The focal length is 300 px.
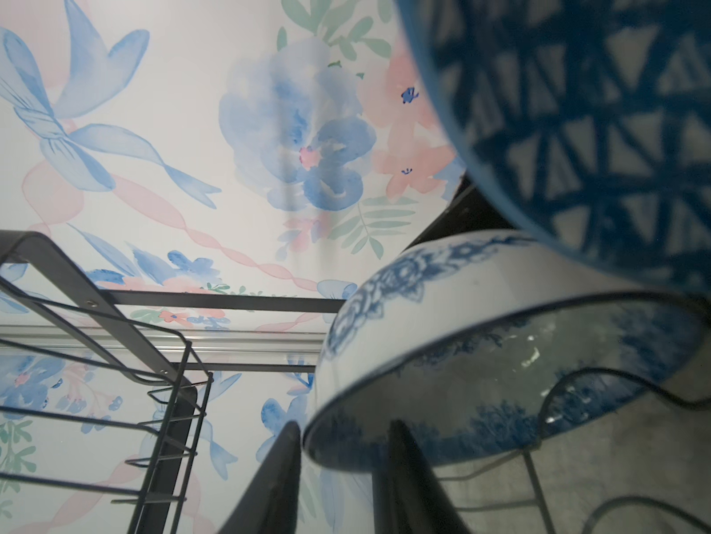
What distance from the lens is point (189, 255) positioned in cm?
39.0

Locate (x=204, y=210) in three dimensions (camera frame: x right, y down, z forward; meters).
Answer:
(-0.170, -0.059, 0.328)

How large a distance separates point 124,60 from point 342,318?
26.0cm

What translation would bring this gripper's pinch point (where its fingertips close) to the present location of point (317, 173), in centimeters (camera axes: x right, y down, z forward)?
(-3.4, -13.7, 19.8)

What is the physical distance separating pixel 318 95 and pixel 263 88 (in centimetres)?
4.3

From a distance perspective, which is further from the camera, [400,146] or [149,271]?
[149,271]

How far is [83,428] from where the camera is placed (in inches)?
18.82

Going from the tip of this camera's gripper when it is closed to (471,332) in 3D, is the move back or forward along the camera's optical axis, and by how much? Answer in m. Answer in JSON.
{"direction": "back", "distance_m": 0.033}

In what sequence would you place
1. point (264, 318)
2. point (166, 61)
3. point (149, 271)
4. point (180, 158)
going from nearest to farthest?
point (166, 61)
point (180, 158)
point (149, 271)
point (264, 318)

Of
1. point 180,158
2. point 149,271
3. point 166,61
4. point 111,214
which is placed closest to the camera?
point 166,61

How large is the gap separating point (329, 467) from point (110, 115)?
0.305 metres

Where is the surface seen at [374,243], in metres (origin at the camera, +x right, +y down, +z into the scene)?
(0.023, -0.027, 0.375)

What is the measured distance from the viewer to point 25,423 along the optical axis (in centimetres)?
46.9

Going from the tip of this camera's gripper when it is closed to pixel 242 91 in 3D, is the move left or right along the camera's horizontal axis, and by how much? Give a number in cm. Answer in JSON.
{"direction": "left", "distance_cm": 8.4}

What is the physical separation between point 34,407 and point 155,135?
1.796 ft

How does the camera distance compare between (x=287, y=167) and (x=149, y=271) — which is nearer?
(x=287, y=167)

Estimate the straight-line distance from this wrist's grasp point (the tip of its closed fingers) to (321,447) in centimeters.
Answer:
0.7

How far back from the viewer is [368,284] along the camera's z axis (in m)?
0.085

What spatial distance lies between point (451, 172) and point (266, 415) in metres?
0.480

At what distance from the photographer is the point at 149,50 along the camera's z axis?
0.682ft

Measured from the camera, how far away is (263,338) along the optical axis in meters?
0.568

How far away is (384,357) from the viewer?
0.066m

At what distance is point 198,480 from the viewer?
1.518ft

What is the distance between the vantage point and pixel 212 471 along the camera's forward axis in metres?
0.472

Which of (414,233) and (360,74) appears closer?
(360,74)

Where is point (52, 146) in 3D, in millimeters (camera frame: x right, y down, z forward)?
(-280, -105, 264)

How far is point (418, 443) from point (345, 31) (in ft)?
0.777
